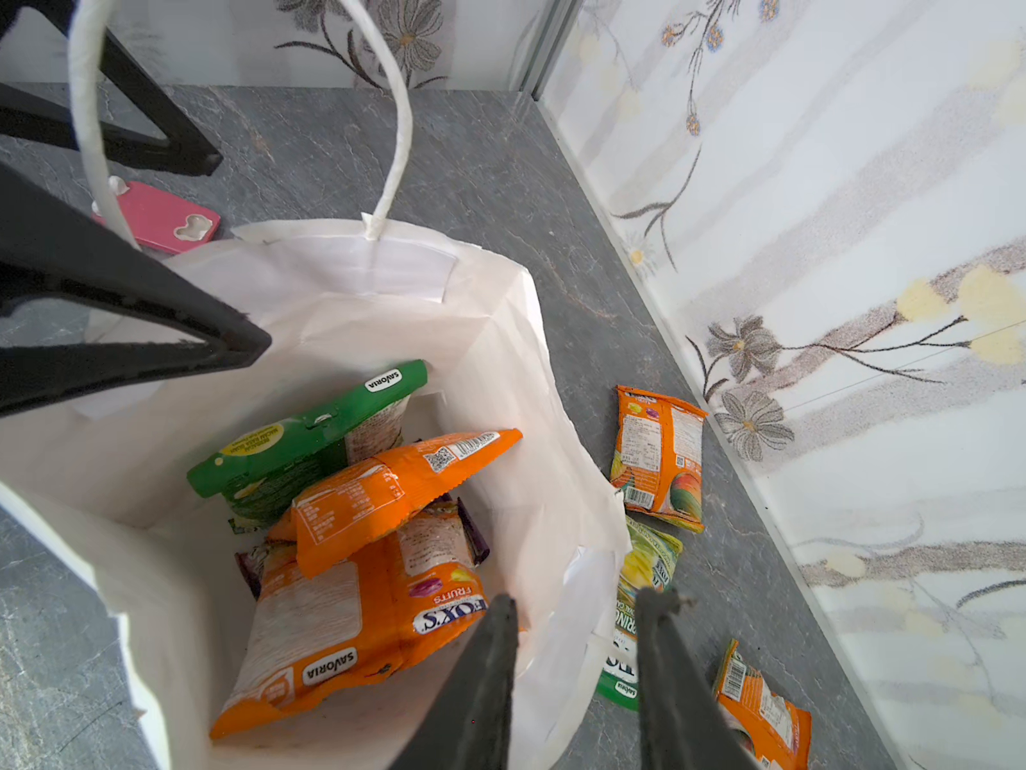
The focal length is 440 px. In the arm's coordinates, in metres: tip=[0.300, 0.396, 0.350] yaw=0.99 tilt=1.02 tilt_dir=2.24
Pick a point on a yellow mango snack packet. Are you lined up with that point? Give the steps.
Yellow mango snack packet: pixel (363, 501)
Where the gripper would land if lowered straight down: (422, 613)
Gap right in the image ≈ -0.038 m
Gap up in the image ≈ 0.052 m
Image right, in the arm's axes = (cos(yaw), sin(yaw)) = (cos(0.99), sin(0.99)) = (0.549, 0.836)
Image up, in the arm's axes = (-sin(yaw), cos(yaw)) = (-0.836, 0.549)
Move = gap right * image right + gap up * image up = -0.038 * (0.549, 0.836) + 0.052 * (-0.836, 0.549) = (-0.064, -0.003) m
Target = tip + move = (0.300, 0.396) + (-0.064, -0.003) = (0.236, 0.393) m
Distance to move = sqrt((-0.064)^2 + (-0.003)^2) = 0.064 m
Lined up (within 0.02 m)? 0.064 >= 0.02, so no
